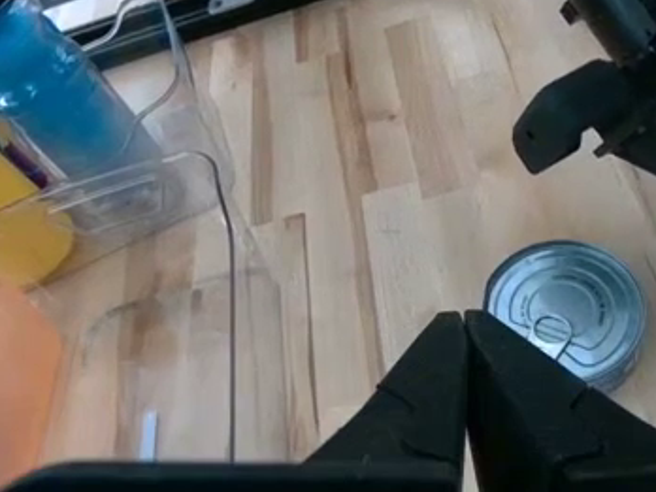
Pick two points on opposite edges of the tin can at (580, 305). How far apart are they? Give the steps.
Actual size ≈ 8.4 cm
Endpoints: (512, 256), (640, 348)
Size in pixels = √((640 − 512)² + (348 − 256)²) = 158 px
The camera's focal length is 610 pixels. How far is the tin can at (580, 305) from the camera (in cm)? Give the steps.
Distance = focal length × actual size / size in pixels = 610 × 8.4 / 158 = 32.4 cm
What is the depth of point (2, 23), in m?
0.356
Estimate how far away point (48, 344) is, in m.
0.415
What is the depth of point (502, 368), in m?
0.082
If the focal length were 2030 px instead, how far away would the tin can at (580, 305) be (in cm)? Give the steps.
Distance = focal length × actual size / size in pixels = 2030 × 8.4 / 158 = 107.9 cm
